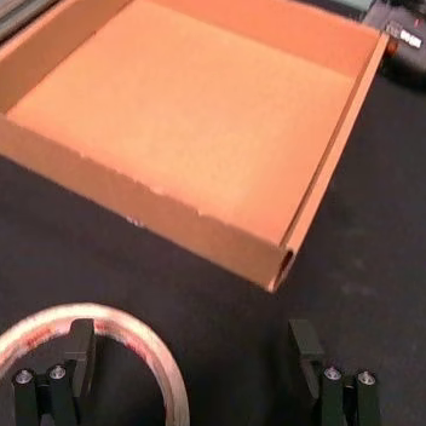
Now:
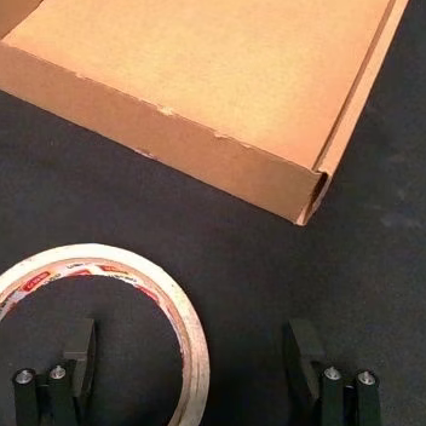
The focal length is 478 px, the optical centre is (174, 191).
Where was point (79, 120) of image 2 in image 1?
[78, 190]
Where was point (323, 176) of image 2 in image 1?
[290, 252]
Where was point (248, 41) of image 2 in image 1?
[229, 121]
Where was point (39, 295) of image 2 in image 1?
[40, 351]
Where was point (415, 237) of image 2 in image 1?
[370, 304]
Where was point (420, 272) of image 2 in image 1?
[373, 335]
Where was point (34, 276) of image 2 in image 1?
[36, 333]
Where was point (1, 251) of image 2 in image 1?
[7, 308]
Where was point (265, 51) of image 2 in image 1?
[244, 130]
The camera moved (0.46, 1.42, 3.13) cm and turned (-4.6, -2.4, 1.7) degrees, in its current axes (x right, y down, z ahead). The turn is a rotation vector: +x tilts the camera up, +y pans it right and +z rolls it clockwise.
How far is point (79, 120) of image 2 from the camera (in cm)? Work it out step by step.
Match in image 1: (78, 190)
Lens distortion: small
Without the rotation = (78, 190) rotated by (4.6, 2.4, -1.7) degrees = (98, 154)
Parallax in y = 154 - 120 = 34 px
Pixels from centre = 154 - 191 = -37 px
Depth = (focal length * move down - pixels from centre * move ahead) / parallax = (478 * 1.42 - (-37) * 3.13) / 34 = (678.76 - (-115.81)) / 34 = 794.57 / 34 = 23.4 cm
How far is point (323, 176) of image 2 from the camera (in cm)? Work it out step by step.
Match in image 1: (290, 252)
Lens distortion: small
Without the rotation = (290, 252) rotated by (4.6, 2.4, -1.7) degrees = (312, 210)
Parallax in y = 210 - 176 = 34 px
Pixels from centre = 210 - 191 = 19 px
Depth = (focal length * move down - pixels from centre * move ahead) / parallax = (478 * 1.42 - 19 * 3.13) / 34 = (678.76 - 59.47) / 34 = 619.29 / 34 = 18.2 cm
